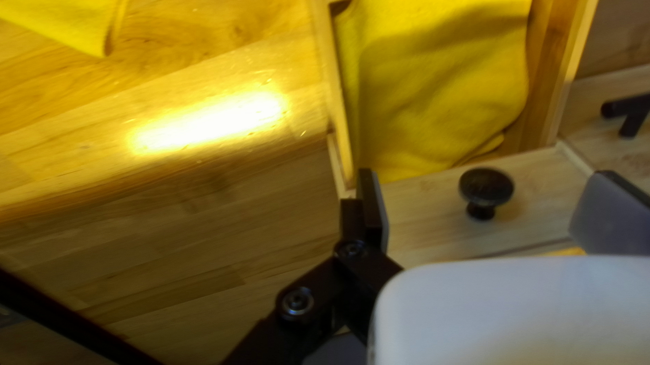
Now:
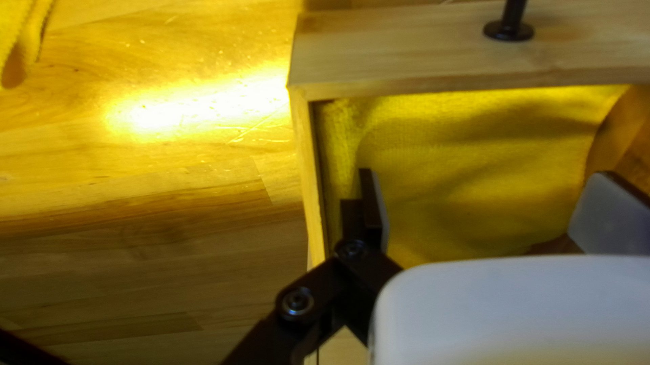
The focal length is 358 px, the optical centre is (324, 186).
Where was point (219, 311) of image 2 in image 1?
[258, 259]
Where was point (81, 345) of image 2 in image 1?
[139, 319]
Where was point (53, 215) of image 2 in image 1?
[122, 177]
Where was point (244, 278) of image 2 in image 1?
[278, 219]
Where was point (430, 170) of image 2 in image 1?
[413, 78]
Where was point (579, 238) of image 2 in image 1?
on the gripper
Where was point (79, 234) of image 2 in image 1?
[142, 193]
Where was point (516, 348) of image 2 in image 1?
on the gripper
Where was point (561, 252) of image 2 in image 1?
[522, 129]
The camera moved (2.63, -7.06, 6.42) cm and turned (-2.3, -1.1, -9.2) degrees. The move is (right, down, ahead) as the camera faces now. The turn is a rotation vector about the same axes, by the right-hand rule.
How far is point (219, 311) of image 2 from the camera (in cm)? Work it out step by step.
In image 1: (258, 259)
Lens distortion: small
With the camera's turn undone = (258, 259) rotated by (2.3, 1.1, 9.2) degrees = (256, 233)
Shift in y = 233 − 311 = -78 px
Pixels from centre = 233 − 186 = 47 px
Depth = (focal length × move down − pixels from centre × move ahead) / shift = (358 × (-7.06) − 47 × 6.42) / (-78) = (-2527.48 − 301.74) / (-78) = -2829.22 / (-78) = 36.3 cm
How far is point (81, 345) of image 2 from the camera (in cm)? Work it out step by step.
In image 1: (139, 319)
Lens distortion: small
With the camera's turn undone = (139, 319) rotated by (2.3, 1.1, 9.2) degrees = (133, 272)
Shift in y = 272 − 345 = -73 px
Pixels from centre = 272 − 186 = 86 px
Depth = (focal length × move down − pixels from centre × move ahead) / shift = (358 × (-7.06) − 86 × 6.42) / (-73) = (-2527.48 − 552.12) / (-73) = -3079.6 / (-73) = 42.2 cm
